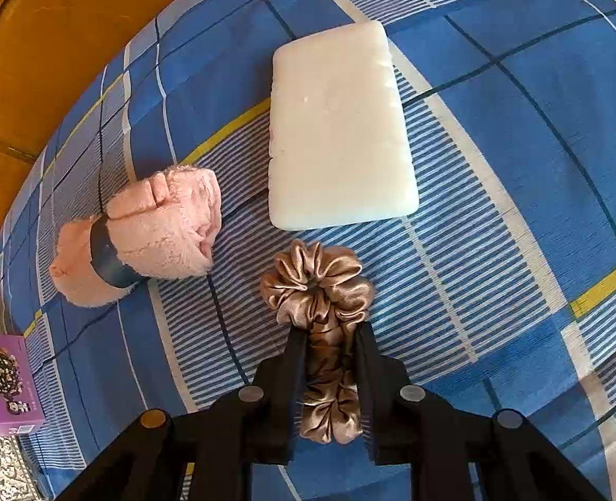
From where the picture was taken, the rolled pink towel seen at <150, 232> is about 5.8 inches away.
From where the picture was taken, the white foam block seen at <338, 127> is about 5.0 inches away.
From where the picture was taken, the brown satin scrunchie seen at <322, 300> is about 4.5 inches away.
From where the picture was taken, the cloth seen at <547, 117> is about 4.0 inches away.
